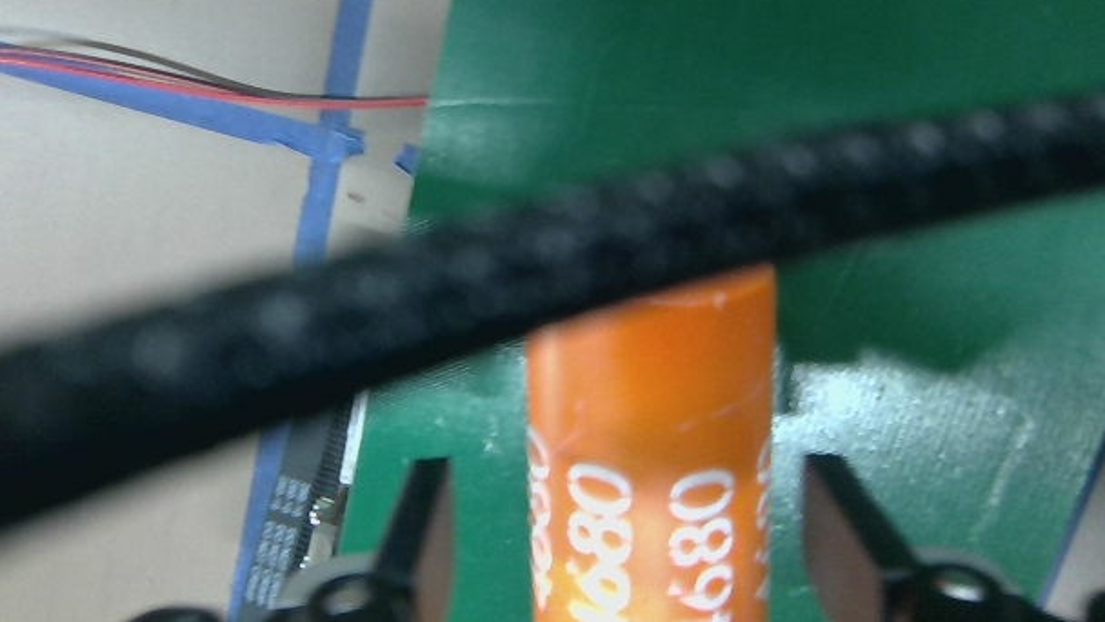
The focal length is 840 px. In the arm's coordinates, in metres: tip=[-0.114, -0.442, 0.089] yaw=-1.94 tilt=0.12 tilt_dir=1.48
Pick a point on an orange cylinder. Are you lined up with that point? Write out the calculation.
Orange cylinder: at (651, 386)
Going straight down, the gripper lands at: (623, 496)
Gap right in the picture ≈ 0.005 m
Gap up in the picture ≈ 0.028 m
Picture right, in the arm's axes = (cos(yaw), sin(yaw)) = (cos(-1.94), sin(-1.94)) = (-0.361, -0.933)
Picture up, in the arm's axes = (-sin(yaw), cos(yaw)) = (0.933, -0.361)
Move = gap right × picture right + gap up × picture up = 0.005 × (-0.361, -0.933) + 0.028 × (0.933, -0.361) = (0.024, -0.015) m
Goal = tip + move = (-0.114, -0.442) + (0.024, -0.015) = (-0.090, -0.457) m
Distance to move = √(0.024² + (-0.015)²) = 0.028 m
Lined up (within 0.02 m)? 0.028 ≥ 0.02, so no
